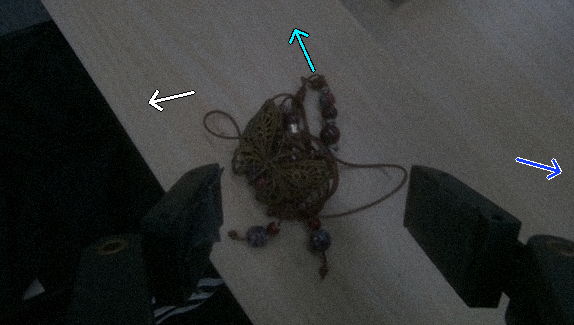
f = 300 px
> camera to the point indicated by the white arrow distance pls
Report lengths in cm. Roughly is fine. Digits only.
15
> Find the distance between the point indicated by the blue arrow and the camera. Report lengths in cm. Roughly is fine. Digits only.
15
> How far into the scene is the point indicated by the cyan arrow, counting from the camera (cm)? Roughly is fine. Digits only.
16
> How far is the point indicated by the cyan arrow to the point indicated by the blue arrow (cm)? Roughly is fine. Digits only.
16
